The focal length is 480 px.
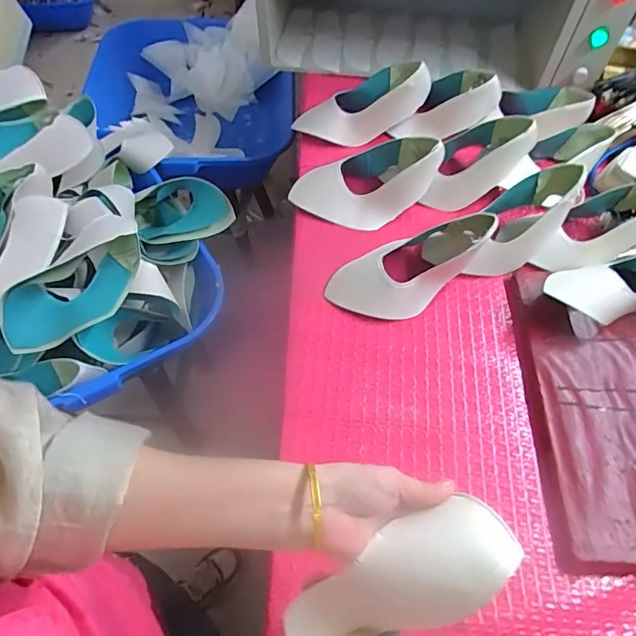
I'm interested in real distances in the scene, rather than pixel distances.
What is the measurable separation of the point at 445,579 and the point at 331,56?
1041 mm

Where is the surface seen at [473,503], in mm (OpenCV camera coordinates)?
(105, 126, 323)

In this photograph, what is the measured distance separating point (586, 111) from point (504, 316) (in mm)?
463

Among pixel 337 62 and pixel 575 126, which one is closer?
pixel 575 126

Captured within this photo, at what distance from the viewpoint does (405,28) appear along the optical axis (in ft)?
3.512

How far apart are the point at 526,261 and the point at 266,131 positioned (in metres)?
0.889

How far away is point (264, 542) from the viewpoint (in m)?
0.297

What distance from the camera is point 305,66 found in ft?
3.363

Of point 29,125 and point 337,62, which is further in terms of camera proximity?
point 337,62

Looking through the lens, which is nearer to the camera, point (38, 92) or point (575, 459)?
point (575, 459)

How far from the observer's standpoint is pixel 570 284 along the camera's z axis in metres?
0.651

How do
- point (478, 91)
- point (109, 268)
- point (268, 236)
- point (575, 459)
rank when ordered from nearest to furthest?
point (575, 459), point (109, 268), point (478, 91), point (268, 236)

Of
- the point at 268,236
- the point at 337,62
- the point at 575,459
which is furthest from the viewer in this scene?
the point at 268,236

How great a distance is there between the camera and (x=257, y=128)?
140.1 centimetres

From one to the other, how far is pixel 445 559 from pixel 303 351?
38.9 centimetres

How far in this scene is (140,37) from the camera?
1379 millimetres

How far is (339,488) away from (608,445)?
17.74 inches

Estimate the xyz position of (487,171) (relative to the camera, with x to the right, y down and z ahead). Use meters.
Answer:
(0.283, -0.244, 0.795)

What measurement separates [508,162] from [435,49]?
1.387 feet

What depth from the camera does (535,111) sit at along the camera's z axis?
91.8cm

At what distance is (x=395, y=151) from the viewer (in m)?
0.783

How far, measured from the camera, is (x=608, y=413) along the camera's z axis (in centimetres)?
61.2

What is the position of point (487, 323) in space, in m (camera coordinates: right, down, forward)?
(0.250, 0.008, 0.701)
